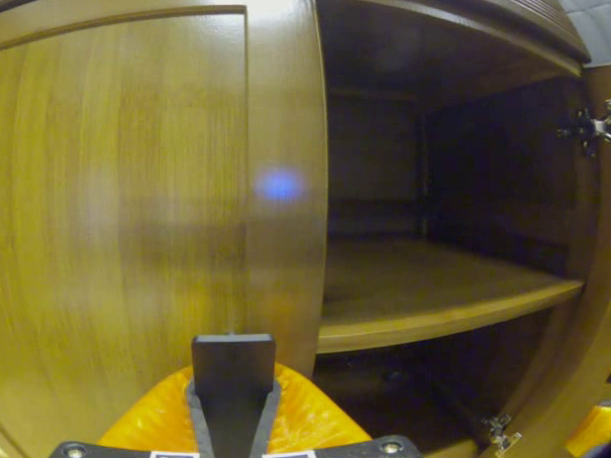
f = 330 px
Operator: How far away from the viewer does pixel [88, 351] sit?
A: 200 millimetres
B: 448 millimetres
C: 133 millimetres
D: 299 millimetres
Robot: C: 133 millimetres
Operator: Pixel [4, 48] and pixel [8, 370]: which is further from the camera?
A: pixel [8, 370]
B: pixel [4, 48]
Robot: A: pixel [8, 370]
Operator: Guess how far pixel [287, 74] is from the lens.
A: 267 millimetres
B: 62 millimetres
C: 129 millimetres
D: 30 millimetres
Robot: C: 129 millimetres
